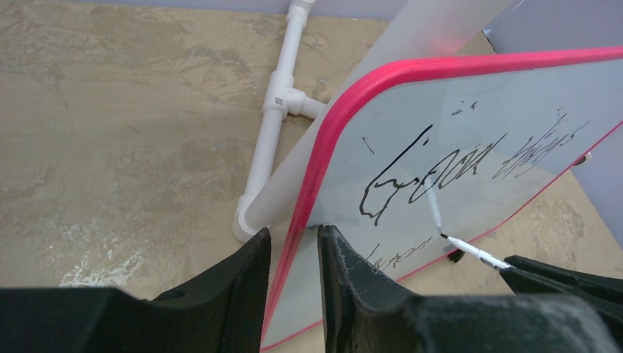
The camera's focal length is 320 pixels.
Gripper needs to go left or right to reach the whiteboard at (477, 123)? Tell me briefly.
Should be right.
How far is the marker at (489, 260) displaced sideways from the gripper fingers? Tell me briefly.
Probably 17 cm to the right.
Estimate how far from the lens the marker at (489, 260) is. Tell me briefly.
Estimated at 29 cm.
